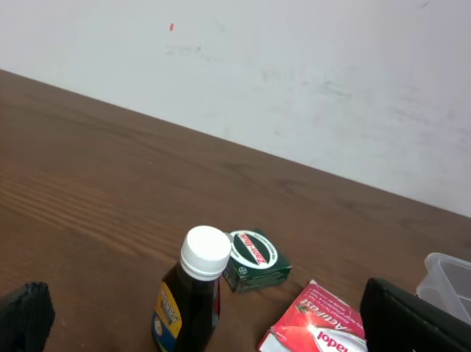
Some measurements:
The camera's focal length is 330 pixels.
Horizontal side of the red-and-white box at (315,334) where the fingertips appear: left
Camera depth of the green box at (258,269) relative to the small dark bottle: farther.
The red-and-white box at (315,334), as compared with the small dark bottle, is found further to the right in the image.
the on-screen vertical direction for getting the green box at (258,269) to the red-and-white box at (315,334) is down
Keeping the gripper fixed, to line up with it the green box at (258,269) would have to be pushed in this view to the left.
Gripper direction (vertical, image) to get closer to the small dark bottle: down.
